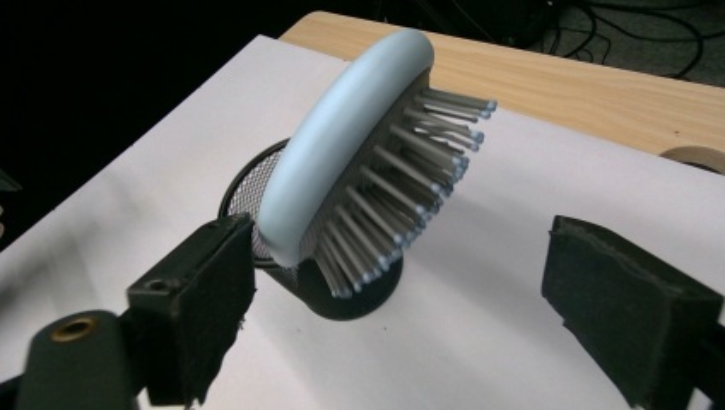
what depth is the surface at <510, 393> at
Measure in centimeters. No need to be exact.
20 centimeters.
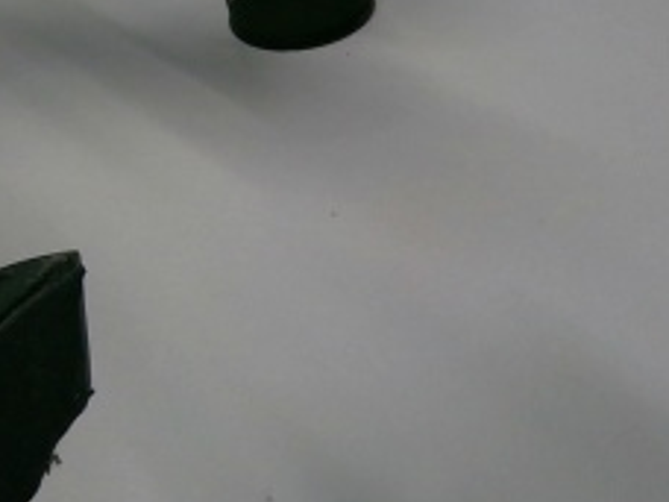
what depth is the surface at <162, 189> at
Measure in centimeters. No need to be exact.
27 centimeters.
